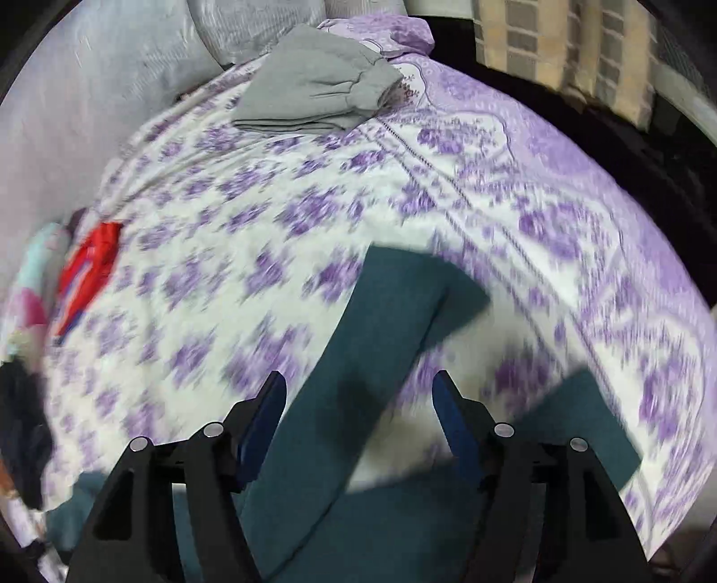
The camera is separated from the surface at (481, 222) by 22.3 cm.
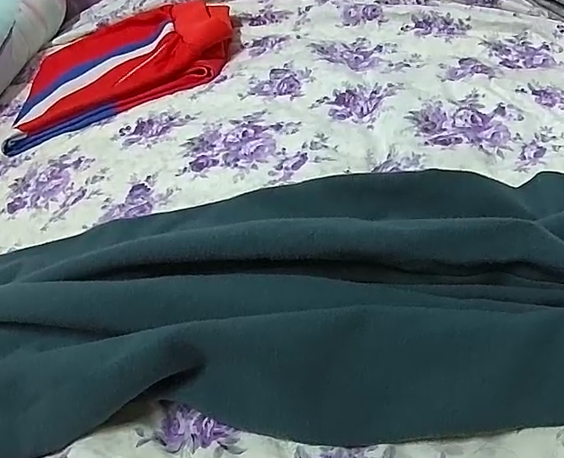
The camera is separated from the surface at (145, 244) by 22.6 cm.
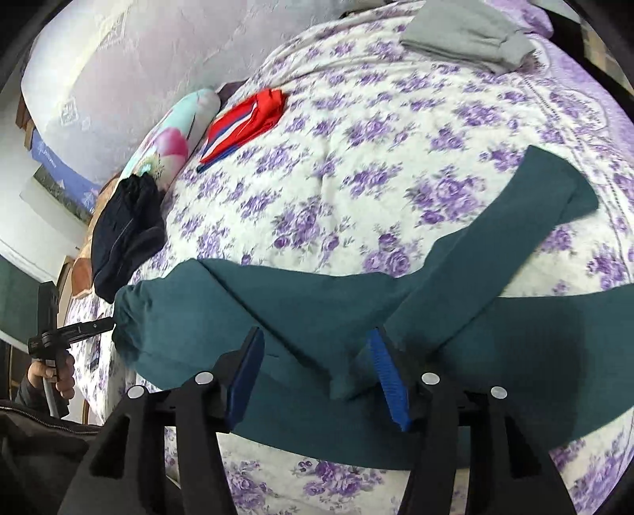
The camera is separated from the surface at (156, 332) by 28.8 cm.
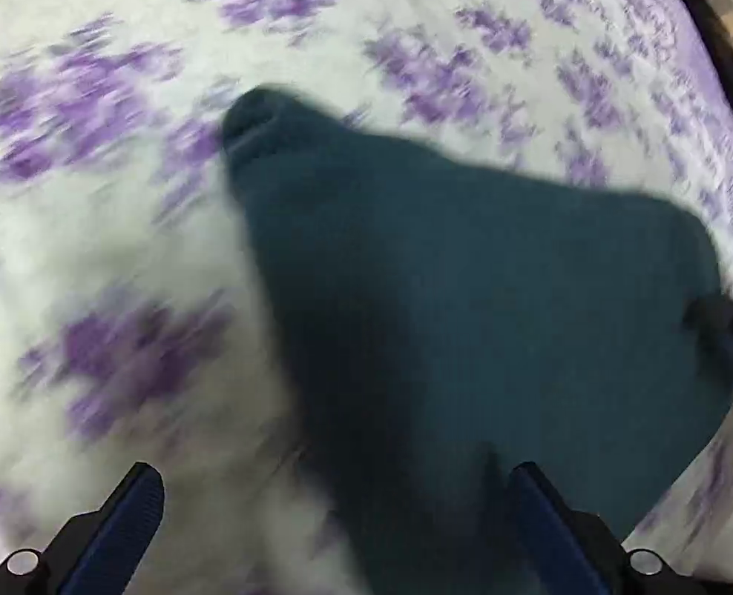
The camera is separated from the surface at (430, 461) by 13.7 cm.
